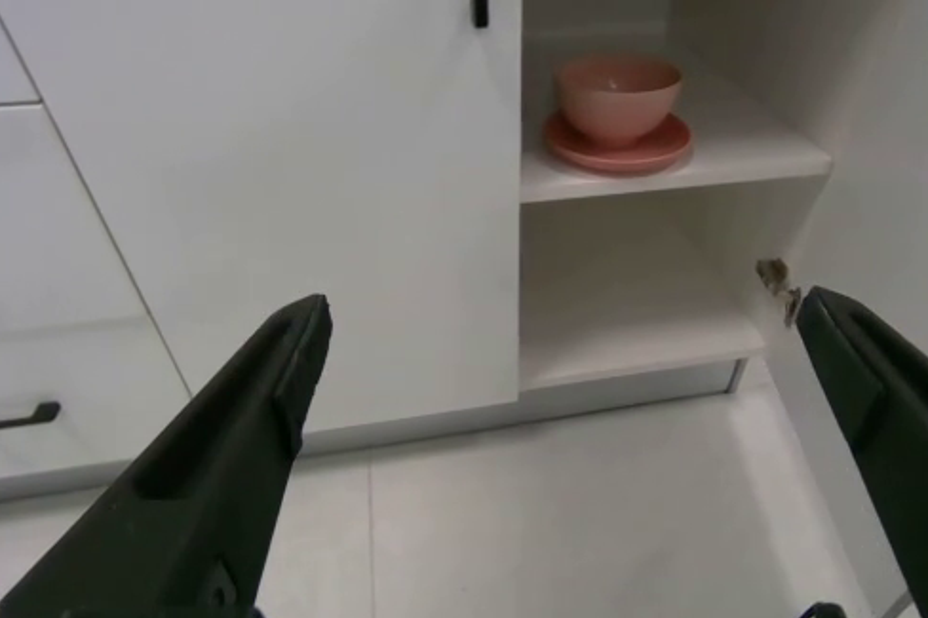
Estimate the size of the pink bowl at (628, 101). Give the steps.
Physical span ≈ 12.6 cm
Endpoints: (560, 101), (674, 101)
Apparent span = 674 - 560 = 114 px
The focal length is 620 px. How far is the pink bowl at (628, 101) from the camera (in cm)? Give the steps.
Depth = focal length * physical span / apparent span = 620 * 12.6 / 114 = 68.5 cm
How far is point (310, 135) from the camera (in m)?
0.559
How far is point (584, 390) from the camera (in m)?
0.931
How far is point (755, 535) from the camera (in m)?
0.817
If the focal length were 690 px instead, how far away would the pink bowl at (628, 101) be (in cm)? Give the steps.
Depth = focal length * physical span / apparent span = 690 * 12.6 / 114 = 76.3 cm
